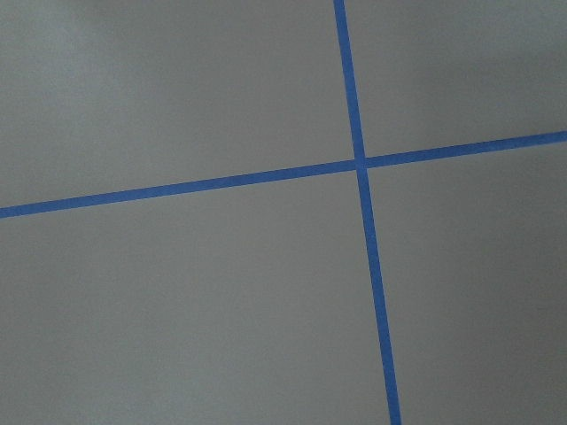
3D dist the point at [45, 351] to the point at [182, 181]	21.1 cm
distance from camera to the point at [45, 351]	39.5 cm
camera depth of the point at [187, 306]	38.8 cm
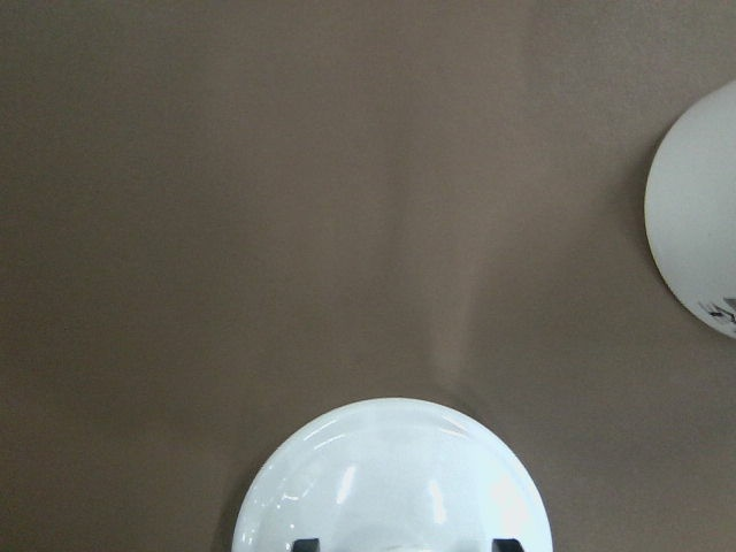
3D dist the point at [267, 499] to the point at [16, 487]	8.8 cm
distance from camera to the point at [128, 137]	18.9 cm
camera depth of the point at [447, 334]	19.3 cm
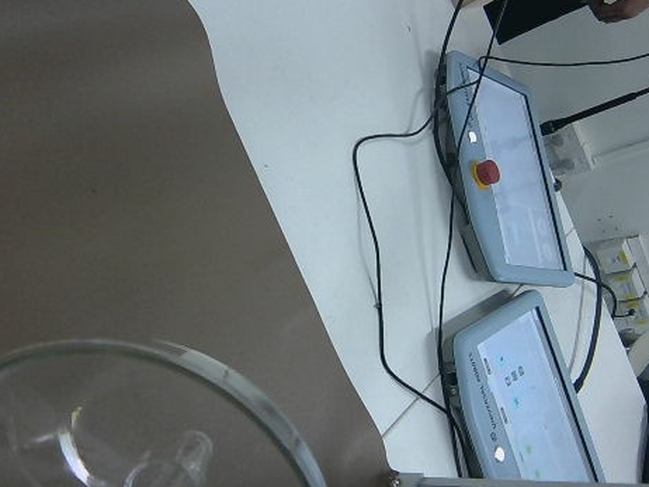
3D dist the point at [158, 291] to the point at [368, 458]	18.2 cm
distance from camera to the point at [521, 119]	90.3 cm
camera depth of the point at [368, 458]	42.8 cm
